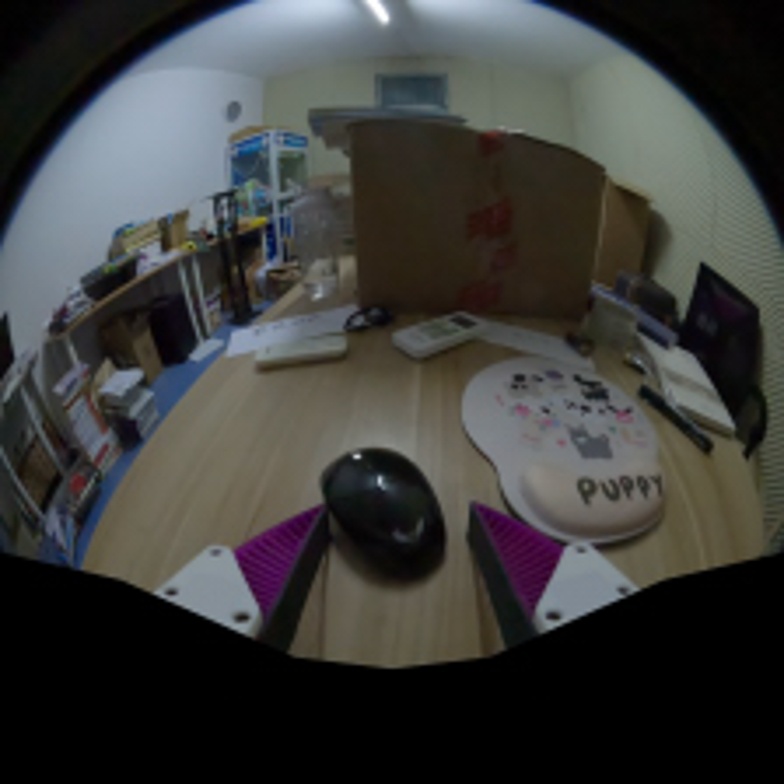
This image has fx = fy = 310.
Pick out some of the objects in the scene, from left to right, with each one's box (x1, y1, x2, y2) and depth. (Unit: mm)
cardboard box: [158, 210, 189, 252]; 1632 mm
white paper sheet: [224, 304, 357, 357]; 454 mm
white rectangular device: [256, 332, 346, 371]; 371 mm
clear plastic bottle: [290, 189, 340, 301]; 464 mm
black computer mouse: [322, 448, 444, 578]; 165 mm
black glasses: [343, 308, 392, 332]; 447 mm
cardboard box: [350, 119, 606, 318]; 390 mm
white rectangular device: [392, 312, 486, 360]; 397 mm
mouse pad: [462, 357, 665, 542]; 238 mm
white paper sheet: [480, 322, 595, 371]; 419 mm

